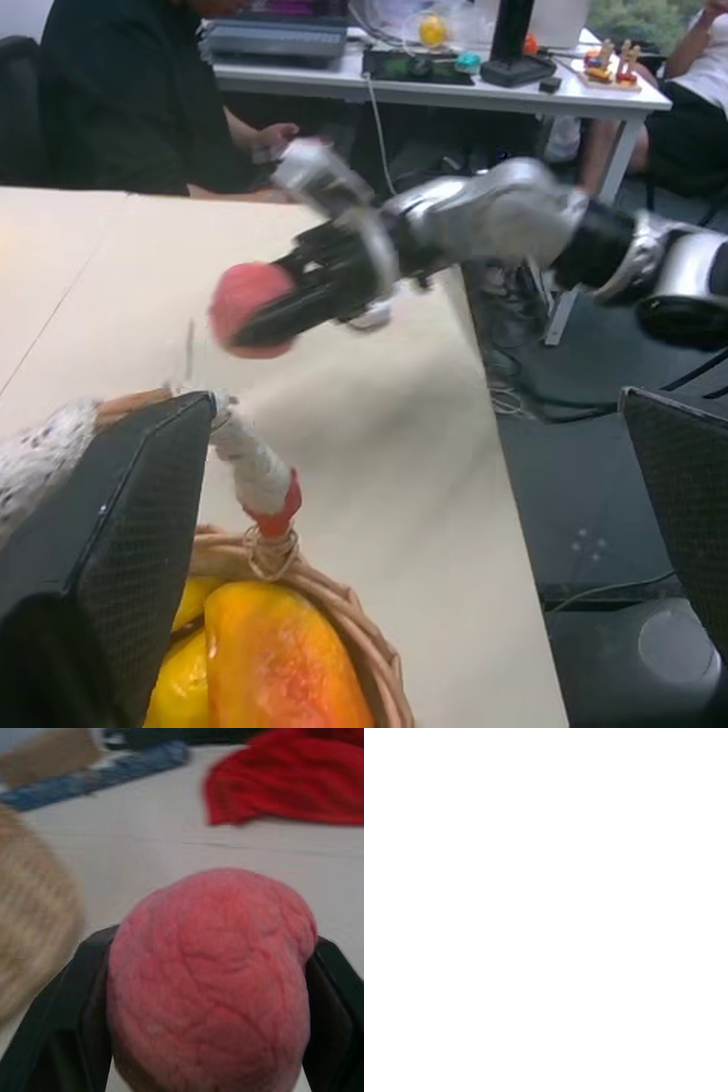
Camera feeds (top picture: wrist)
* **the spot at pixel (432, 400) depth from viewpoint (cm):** 48.2
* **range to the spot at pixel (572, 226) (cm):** 38.4
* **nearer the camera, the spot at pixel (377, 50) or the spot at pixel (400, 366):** spot at pixel (400, 366)
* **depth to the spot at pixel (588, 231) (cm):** 38.6
